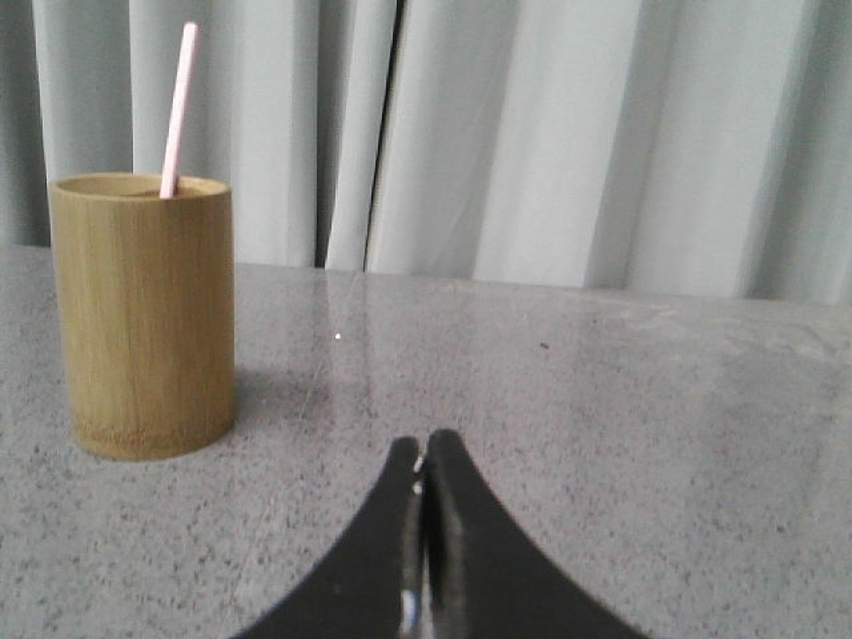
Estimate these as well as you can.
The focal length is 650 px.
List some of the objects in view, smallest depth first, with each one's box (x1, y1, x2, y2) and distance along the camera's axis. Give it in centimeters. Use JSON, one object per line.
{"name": "bamboo cup", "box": [49, 173, 234, 459], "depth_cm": 28.8}
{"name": "pink straw", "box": [160, 21, 198, 198], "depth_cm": 36.6}
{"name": "white curtain", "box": [0, 0, 852, 302], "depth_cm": 68.8}

